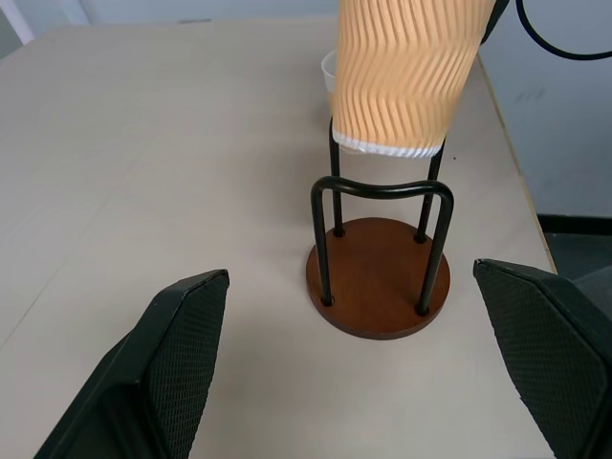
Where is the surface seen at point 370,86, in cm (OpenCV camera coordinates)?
(2.8, -6.3, 16.3)

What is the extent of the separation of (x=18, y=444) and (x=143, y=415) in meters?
0.237

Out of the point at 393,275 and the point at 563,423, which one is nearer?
the point at 563,423

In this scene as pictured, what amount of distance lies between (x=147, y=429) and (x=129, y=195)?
13.16 inches

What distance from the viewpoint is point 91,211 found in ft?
1.134

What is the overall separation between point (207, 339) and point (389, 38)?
130 millimetres

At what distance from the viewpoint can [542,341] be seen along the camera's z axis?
0.241ft

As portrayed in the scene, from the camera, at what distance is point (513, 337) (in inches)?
3.36

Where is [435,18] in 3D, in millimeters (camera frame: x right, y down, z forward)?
(49, -80, 140)

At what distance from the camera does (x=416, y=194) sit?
174 millimetres

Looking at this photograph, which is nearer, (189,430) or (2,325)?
(189,430)

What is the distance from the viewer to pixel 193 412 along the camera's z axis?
0.076m

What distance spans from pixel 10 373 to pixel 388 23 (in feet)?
1.016

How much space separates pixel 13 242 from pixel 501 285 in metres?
0.385

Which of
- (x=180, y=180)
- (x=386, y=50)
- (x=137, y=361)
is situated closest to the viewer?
(x=137, y=361)

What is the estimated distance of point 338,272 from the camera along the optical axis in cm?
27.0

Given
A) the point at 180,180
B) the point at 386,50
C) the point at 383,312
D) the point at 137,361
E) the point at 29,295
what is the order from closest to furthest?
the point at 137,361
the point at 386,50
the point at 383,312
the point at 29,295
the point at 180,180

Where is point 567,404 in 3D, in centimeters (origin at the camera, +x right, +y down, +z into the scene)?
(4.7, 3.1, 6.7)

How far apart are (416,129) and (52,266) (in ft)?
0.989

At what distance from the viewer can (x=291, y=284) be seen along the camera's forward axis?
0.276 meters

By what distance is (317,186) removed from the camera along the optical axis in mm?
186

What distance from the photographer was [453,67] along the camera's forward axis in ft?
0.510

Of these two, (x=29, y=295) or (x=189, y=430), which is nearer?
(x=189, y=430)
